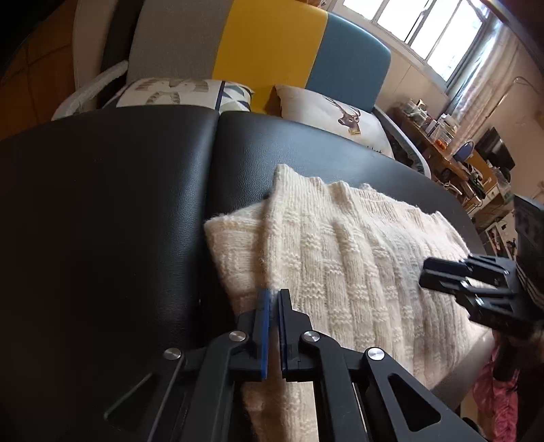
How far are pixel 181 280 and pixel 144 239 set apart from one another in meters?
0.051

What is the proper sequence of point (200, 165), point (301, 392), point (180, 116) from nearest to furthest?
point (301, 392), point (200, 165), point (180, 116)

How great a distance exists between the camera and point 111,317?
118mm

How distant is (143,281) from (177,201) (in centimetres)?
8.6

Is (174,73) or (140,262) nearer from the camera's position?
(140,262)

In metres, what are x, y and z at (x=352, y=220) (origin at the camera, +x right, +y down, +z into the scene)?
(0.079, -0.018, 0.195)

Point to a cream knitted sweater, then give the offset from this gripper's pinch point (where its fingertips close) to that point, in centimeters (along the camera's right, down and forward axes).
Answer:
(357,269), offset (7.0, -1.0, 2.7)

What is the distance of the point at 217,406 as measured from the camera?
0.150ft

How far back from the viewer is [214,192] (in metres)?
0.208

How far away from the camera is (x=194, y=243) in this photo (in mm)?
175

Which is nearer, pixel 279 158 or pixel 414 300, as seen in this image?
pixel 414 300

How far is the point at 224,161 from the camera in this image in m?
0.237

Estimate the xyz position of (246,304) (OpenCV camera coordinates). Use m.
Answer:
(-0.016, 0.042, 0.127)

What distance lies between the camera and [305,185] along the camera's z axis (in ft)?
0.721

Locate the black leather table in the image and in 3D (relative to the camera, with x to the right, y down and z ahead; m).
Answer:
[102, 238], at (-0.154, 0.000, 0.145)

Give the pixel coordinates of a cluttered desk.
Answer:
[452, 153]

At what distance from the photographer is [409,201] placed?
13.48 inches

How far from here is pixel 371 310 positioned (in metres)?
0.140

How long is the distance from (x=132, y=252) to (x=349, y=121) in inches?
30.71

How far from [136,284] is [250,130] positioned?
0.864 ft
